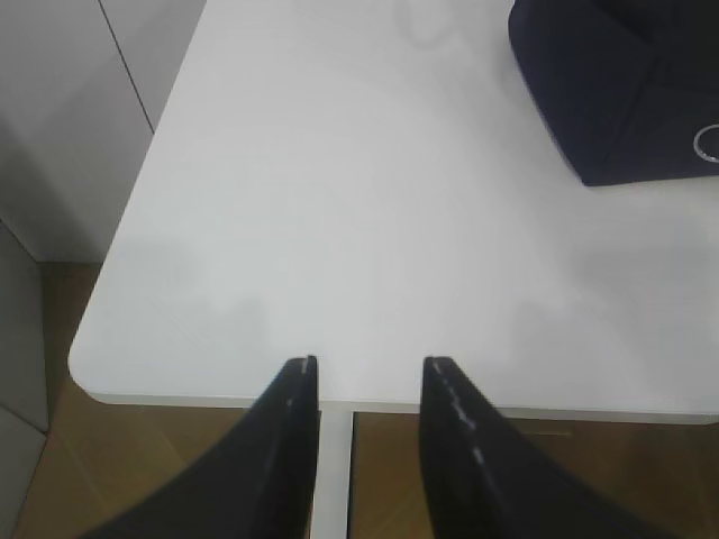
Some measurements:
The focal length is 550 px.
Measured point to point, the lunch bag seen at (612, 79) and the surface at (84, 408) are 111.5 cm apart.
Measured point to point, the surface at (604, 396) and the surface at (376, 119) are 28.8 cm apart.
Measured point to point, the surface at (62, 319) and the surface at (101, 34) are 68.6 cm apart.
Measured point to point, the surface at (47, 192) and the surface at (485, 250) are 100.6 cm apart.
